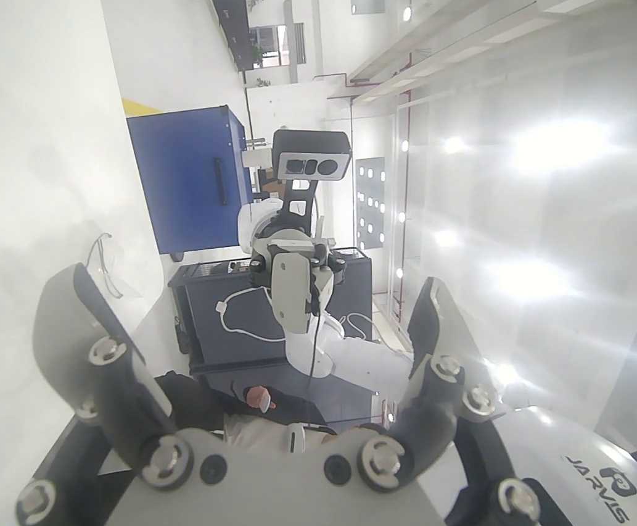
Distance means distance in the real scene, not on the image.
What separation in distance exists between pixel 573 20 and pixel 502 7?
1122 mm

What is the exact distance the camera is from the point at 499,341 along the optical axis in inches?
183.65

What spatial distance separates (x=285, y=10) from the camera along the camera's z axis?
17.173ft

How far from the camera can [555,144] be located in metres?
3.73

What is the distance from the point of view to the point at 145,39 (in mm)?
2191

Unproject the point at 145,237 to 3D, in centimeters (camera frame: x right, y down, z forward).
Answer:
(-33.8, -5.1, 53.8)

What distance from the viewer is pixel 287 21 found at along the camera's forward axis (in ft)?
17.55

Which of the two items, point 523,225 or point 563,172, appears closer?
point 563,172

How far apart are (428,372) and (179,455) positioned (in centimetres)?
6.7

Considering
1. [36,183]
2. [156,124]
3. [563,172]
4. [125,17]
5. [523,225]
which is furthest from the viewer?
[523,225]

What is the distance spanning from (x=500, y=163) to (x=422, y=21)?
259.3 cm

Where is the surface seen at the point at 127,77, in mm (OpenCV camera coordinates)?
(-1330, -1305, 1863)

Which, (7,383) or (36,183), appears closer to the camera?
(7,383)

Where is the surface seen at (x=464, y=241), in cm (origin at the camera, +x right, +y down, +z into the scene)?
(233.2, -35.1, 502.5)

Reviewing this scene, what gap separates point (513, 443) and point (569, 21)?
5019mm

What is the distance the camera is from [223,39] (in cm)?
529.8

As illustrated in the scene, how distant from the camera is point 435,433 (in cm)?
7.2

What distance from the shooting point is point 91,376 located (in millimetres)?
65

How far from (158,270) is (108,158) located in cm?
24.2

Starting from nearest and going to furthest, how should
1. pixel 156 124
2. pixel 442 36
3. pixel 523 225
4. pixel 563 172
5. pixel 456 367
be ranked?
pixel 456 367, pixel 156 124, pixel 563 172, pixel 523 225, pixel 442 36

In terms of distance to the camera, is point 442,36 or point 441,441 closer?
point 441,441

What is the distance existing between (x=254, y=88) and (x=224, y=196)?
643.0cm

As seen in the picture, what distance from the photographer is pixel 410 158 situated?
5.93 metres
